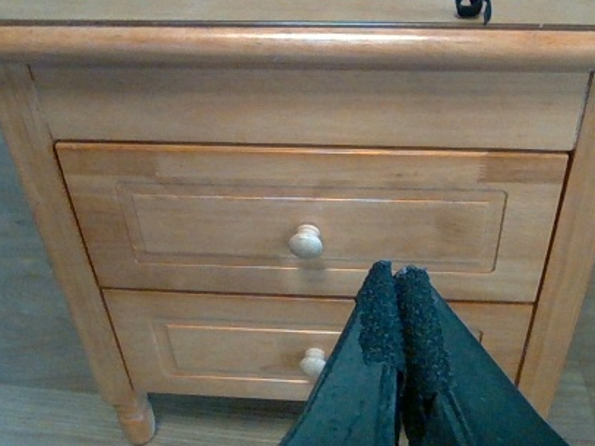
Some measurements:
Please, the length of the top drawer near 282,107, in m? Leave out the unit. 0.369
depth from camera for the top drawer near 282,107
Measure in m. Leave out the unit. 0.393
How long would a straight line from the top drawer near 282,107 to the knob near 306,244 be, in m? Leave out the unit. 0.107
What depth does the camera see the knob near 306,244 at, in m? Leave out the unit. 0.431
